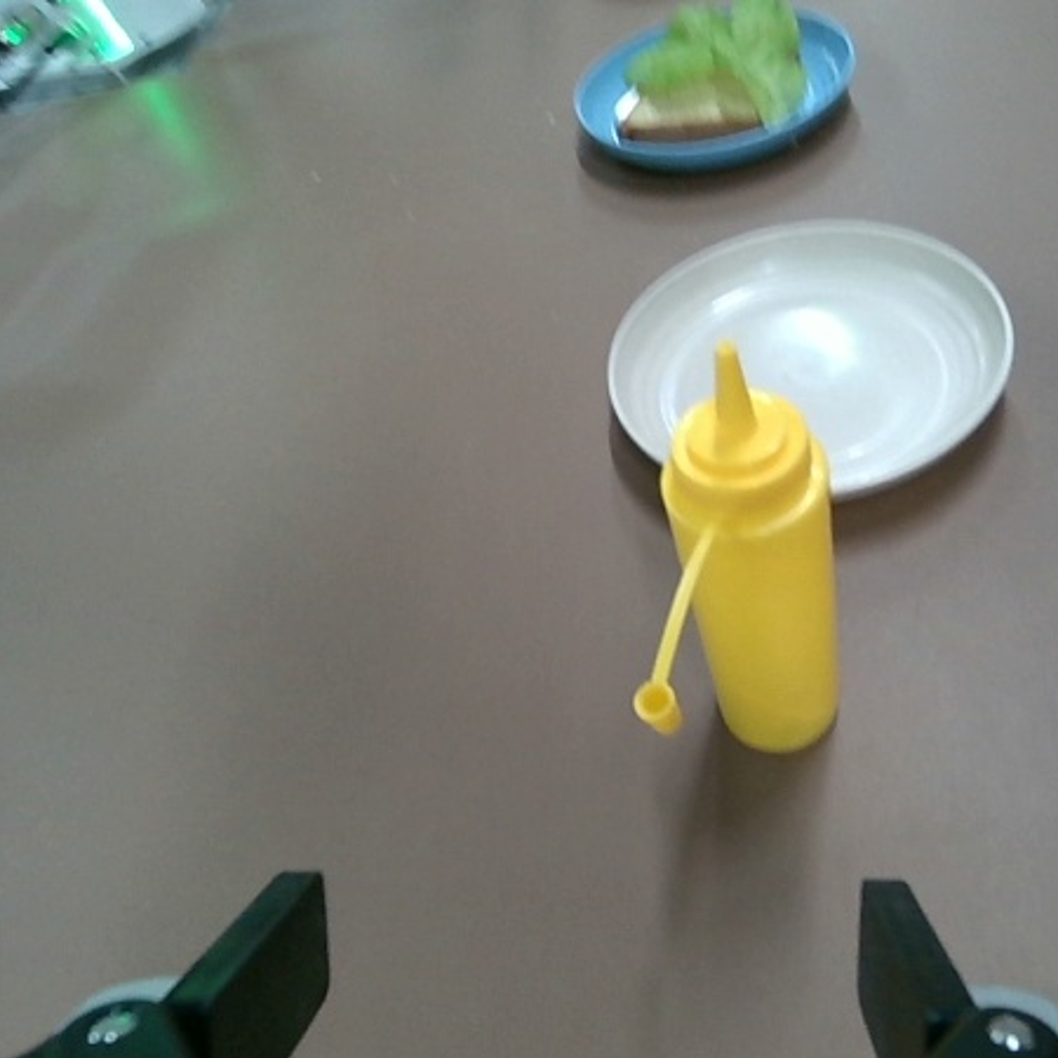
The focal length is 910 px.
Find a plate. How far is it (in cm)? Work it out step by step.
Location: (856, 318)
Endpoints: (627, 314), (1003, 389)
Apparent size = √((1003 − 627)² + (389 − 314)²) = 383 px
True size ≈ 20.0 cm
Distance from the camera = focal length × true size / apparent size = 910 × 20.0 / 383 = 47.5 cm
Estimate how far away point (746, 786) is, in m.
0.347
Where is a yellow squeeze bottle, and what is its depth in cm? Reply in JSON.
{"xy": [746, 469], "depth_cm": 23.9}
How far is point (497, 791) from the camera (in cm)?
36.5
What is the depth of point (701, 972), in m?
0.309
